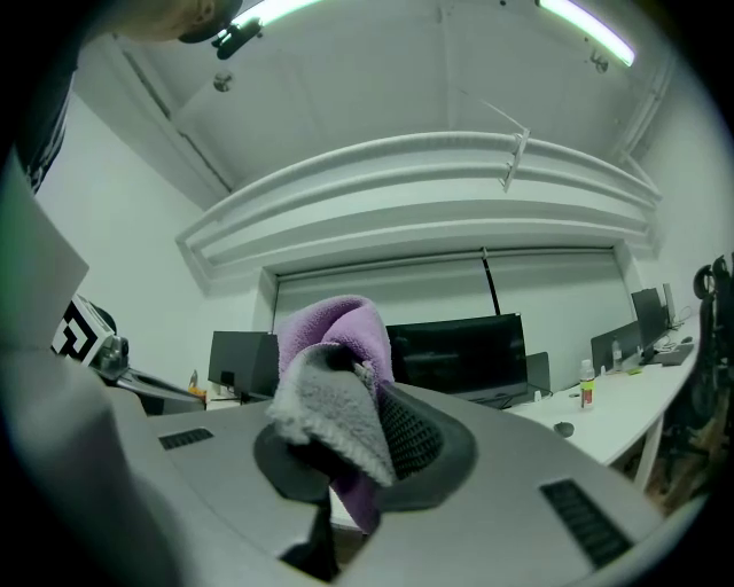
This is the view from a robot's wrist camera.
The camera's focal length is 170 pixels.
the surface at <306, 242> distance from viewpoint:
54.7 inches
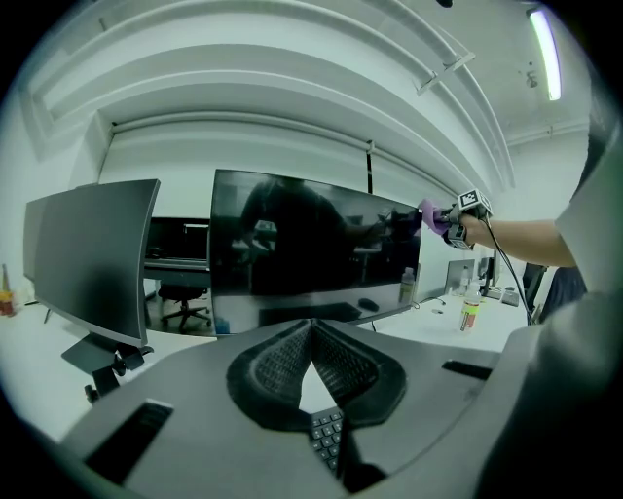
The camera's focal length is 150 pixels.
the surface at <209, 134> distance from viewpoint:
23.0 inches
